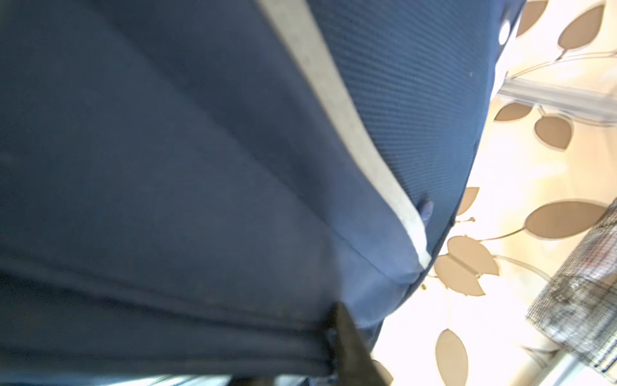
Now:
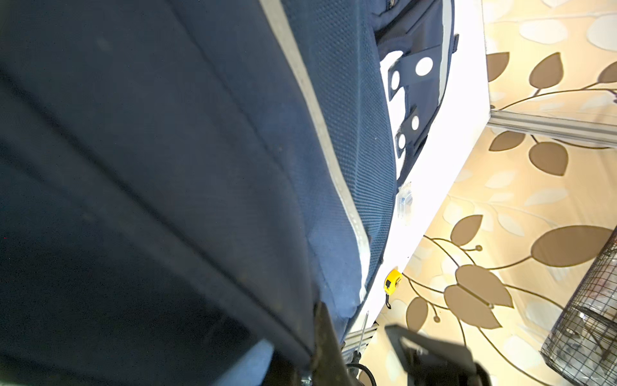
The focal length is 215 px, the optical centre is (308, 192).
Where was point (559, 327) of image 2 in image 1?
[551, 295]
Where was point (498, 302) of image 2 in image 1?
[486, 271]
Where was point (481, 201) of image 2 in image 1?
[480, 173]
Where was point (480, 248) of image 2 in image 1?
[473, 220]
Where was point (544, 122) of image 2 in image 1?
[555, 92]
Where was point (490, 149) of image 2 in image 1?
[495, 118]
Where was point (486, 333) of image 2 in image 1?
[471, 300]
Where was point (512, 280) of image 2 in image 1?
[502, 251]
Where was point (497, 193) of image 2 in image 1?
[497, 165]
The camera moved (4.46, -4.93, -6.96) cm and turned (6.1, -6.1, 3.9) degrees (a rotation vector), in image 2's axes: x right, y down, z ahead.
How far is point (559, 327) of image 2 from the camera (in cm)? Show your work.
Same point in image 1: (551, 295)
Lens distortion: small, but non-square pixels can throw off triangulation
Estimated depth ≈ 42.6 cm
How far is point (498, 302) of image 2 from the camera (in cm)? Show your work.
Same point in image 1: (486, 271)
Lens distortion: small, but non-square pixels can throw off triangulation
Estimated depth ≈ 56.4 cm
